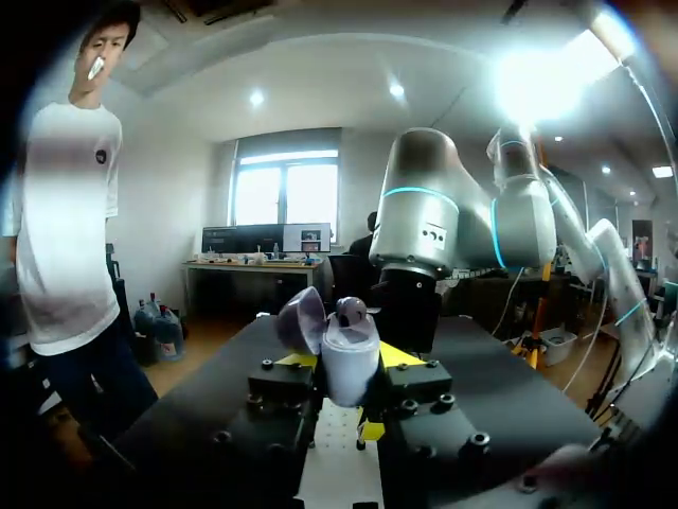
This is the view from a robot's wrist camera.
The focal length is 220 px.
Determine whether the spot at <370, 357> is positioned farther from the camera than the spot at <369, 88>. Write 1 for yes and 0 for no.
0
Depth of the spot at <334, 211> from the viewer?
Estimated at 2.95 metres.
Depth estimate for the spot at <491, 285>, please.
Its depth is about 1.29 metres.
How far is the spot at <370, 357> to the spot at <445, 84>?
About 2.58 metres.
